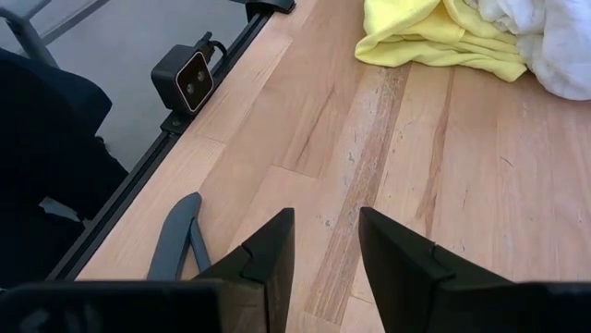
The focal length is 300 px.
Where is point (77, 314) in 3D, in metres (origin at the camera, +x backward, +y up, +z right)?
(-0.036, -0.018, -0.027)

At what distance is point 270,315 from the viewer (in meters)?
0.061

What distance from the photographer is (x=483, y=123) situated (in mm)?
294

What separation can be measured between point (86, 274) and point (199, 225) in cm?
8.5

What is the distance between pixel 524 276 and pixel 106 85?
1.750 meters

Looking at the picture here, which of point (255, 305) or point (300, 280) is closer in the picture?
point (255, 305)

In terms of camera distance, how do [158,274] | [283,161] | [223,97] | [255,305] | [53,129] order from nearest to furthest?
1. [255,305]
2. [158,274]
3. [283,161]
4. [223,97]
5. [53,129]

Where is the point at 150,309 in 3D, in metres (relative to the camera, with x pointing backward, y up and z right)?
(-0.036, -0.017, -0.017)

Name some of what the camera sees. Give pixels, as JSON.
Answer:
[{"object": "grey hanger", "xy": [180, 235]}]

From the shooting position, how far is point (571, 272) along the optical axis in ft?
0.713

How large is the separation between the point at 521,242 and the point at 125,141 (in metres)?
1.417

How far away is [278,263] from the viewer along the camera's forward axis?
2.67 inches

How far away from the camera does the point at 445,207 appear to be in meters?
0.245

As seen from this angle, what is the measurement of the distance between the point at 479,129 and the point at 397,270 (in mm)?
273

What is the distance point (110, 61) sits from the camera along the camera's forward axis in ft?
5.169

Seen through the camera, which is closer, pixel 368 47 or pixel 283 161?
pixel 283 161

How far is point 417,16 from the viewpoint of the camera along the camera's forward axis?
0.301 metres

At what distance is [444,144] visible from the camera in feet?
0.916
